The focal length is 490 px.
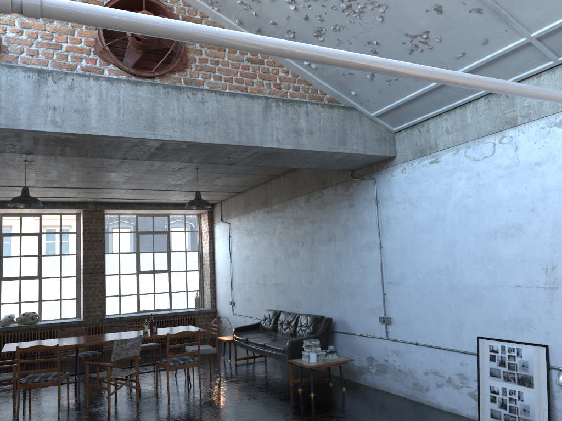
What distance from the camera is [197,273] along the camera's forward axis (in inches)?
585

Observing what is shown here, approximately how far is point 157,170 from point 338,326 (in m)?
4.49

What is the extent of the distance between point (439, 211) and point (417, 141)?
104 cm

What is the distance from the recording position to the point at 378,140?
6.95 meters

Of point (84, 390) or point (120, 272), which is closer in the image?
point (84, 390)

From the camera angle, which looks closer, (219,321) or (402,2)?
(402,2)

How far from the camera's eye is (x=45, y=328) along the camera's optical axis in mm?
12156

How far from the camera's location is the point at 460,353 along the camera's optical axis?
5.97m

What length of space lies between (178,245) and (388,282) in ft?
29.0

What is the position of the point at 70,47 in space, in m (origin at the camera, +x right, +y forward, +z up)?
(-2.30, 5.33, 1.78)

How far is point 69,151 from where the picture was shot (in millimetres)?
5841

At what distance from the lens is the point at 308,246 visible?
9351 millimetres

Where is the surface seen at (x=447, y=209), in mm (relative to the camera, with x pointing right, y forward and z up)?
(2112, 6172, 17)

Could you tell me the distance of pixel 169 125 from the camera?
5607 millimetres

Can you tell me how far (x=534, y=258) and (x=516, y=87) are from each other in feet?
7.66

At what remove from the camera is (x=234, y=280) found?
12.9m

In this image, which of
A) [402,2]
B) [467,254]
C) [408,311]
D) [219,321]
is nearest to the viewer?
[402,2]

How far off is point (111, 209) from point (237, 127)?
828cm

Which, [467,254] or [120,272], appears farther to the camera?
[120,272]

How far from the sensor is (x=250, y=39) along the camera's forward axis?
8.38ft

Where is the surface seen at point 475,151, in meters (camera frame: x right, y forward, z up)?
(2.31, 5.78, 0.71)

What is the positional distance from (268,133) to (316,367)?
11.6 feet

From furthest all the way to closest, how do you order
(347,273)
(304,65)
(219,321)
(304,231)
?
(219,321) → (304,231) → (347,273) → (304,65)
